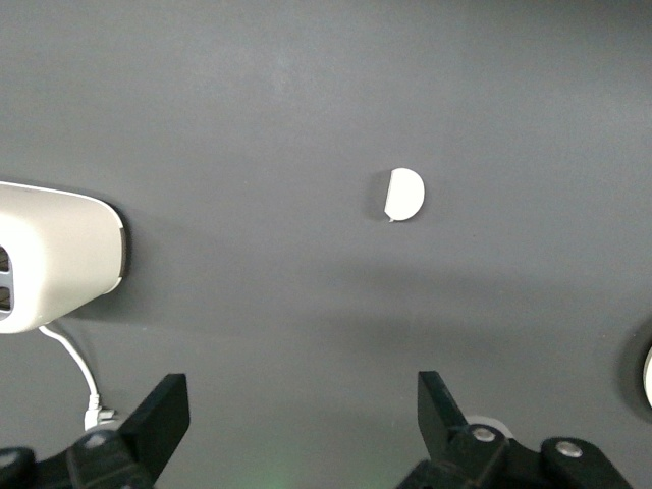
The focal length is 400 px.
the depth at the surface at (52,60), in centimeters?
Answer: 49.2 cm.
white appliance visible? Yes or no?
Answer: Yes.
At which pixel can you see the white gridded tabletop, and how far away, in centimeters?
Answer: Not visible.
